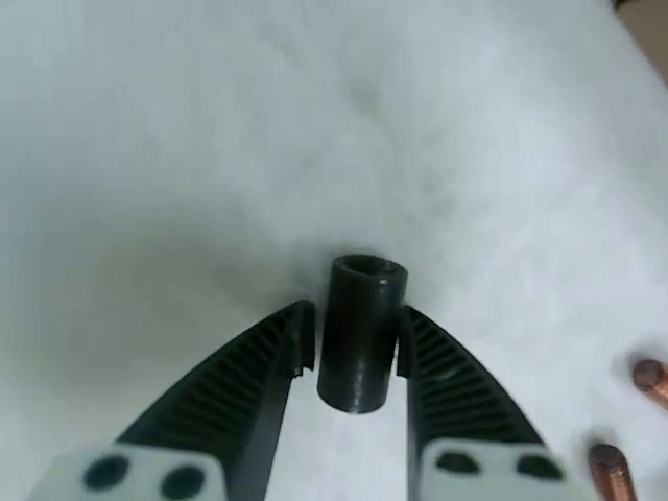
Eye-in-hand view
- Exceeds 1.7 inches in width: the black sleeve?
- no
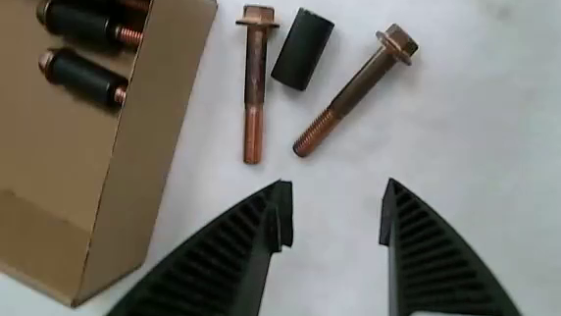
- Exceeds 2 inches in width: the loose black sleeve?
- no
